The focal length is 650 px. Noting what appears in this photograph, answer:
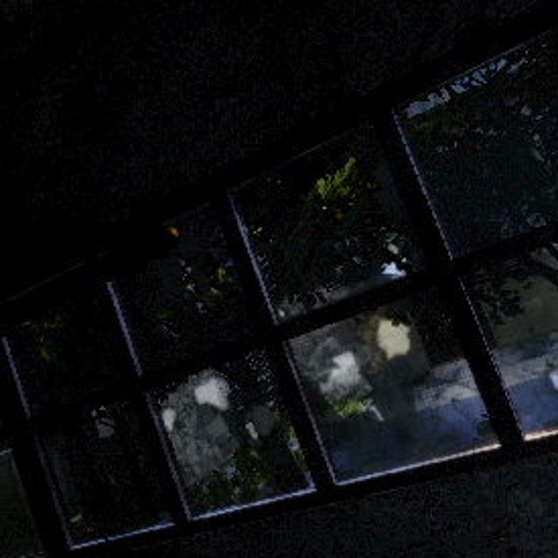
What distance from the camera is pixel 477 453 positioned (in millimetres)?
4190

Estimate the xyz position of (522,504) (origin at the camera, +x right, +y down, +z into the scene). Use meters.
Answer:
(1.47, 1.37, 4.07)

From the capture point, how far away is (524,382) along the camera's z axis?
2016 cm

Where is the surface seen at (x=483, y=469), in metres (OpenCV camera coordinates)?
(1.27, 1.19, 4.16)

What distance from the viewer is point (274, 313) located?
187 inches

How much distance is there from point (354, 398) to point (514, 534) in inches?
914

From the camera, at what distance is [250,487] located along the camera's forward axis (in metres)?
17.6

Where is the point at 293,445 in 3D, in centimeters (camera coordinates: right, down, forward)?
(42, 598, 2351)

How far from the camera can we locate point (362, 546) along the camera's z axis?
177 inches

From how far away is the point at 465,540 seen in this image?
4.22m

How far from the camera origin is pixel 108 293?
206 inches

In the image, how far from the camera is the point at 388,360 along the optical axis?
1024 inches

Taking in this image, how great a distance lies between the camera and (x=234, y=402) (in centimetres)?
3403
